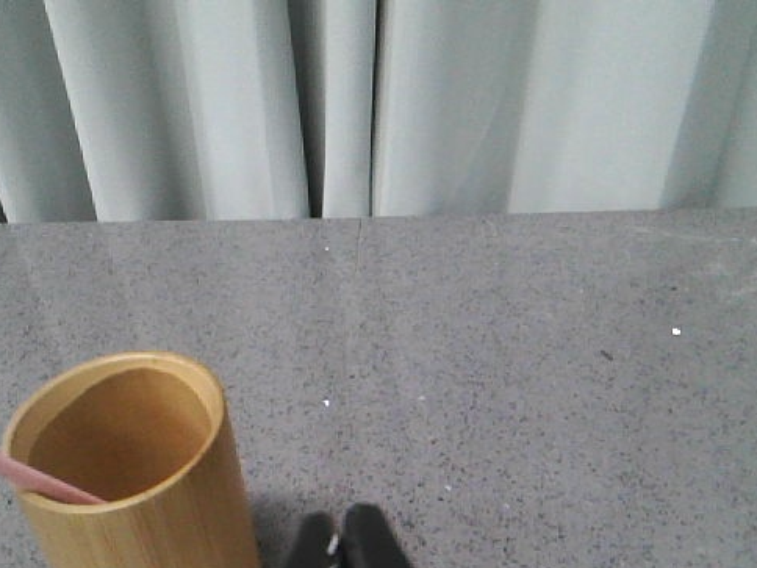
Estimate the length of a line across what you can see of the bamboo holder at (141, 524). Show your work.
Physical size ≈ 7.3 cm
Edge pixels: (45, 556), (246, 500)
Apparent size = √((246 - 45)² + (556 - 500)²) = 209 px
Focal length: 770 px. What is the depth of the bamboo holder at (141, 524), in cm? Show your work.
Depth = focal length · physical size / apparent size = 770 · 7.3 / 209 = 26.9 cm
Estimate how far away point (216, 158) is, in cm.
64.7
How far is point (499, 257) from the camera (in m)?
0.59
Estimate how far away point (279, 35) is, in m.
0.57
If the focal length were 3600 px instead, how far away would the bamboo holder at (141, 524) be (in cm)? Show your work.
Depth = focal length · physical size / apparent size = 3600 · 7.3 / 209 = 125.7 cm
